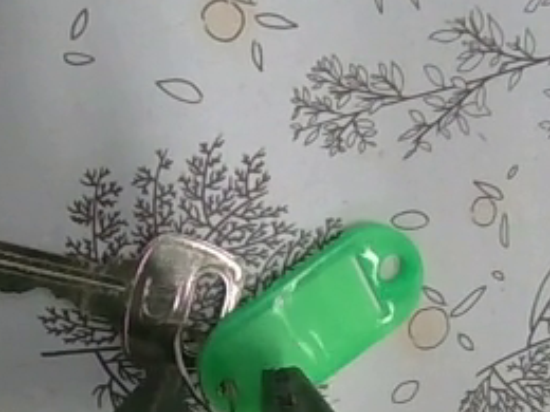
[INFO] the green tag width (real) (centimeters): 2.1
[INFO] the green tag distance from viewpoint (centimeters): 15.4
